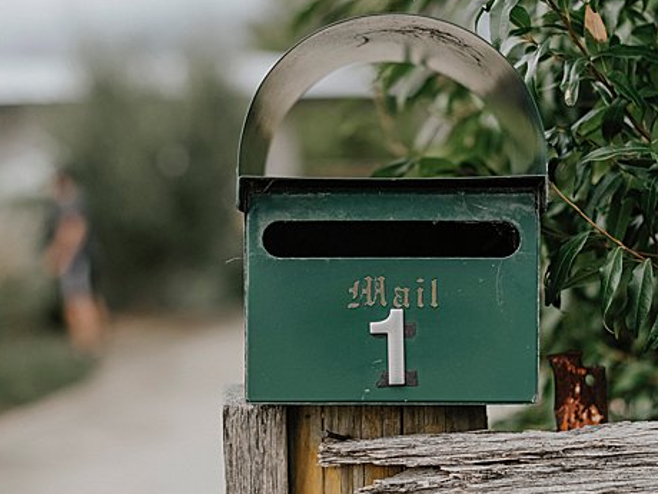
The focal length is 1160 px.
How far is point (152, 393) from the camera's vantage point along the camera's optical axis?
8.39m

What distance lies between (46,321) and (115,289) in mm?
1614

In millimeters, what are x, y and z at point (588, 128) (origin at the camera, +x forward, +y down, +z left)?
(1523, -156, -341)

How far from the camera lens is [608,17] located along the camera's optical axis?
1.73m

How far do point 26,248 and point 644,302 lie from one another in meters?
8.79

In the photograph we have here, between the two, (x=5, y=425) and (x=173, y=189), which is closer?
(x=5, y=425)

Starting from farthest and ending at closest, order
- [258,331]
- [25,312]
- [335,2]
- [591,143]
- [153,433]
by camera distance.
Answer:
[25,312] > [153,433] > [335,2] > [591,143] > [258,331]

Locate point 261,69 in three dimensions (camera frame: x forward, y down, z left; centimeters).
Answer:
(1325, -200, 76)

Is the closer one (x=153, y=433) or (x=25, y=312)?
(x=153, y=433)

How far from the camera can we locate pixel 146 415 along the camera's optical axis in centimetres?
768

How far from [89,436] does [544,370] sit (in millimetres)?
5402

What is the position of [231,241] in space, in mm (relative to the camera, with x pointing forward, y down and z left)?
(12045, -57, 1008)

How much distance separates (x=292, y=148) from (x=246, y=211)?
1271 cm

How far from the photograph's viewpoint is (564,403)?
1.51 m

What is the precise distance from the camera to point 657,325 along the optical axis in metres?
1.47

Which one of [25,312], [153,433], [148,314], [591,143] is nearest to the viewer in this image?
[591,143]

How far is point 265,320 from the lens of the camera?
52.7 inches

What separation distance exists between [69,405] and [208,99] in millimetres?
4643

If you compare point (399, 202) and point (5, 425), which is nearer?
point (399, 202)

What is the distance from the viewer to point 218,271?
11779 mm

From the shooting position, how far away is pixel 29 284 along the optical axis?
9623mm

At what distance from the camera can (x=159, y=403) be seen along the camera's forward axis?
804cm

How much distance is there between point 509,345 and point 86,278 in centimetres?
892
